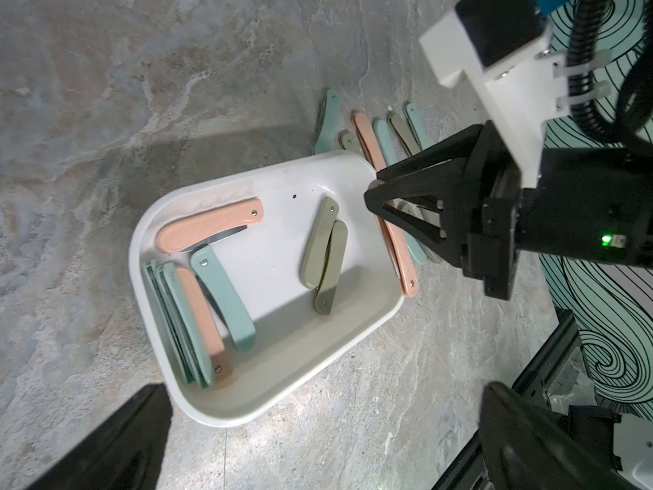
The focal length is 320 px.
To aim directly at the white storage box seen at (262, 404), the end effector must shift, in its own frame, down.
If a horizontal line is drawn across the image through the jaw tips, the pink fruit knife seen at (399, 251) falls above it.
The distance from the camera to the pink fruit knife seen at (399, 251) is 14 inches.
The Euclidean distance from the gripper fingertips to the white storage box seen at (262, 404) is 6 inches.
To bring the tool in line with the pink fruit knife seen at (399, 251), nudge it right.
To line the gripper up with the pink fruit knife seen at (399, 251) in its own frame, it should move 3 inches right and 4 inches down.
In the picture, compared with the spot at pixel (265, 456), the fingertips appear higher.
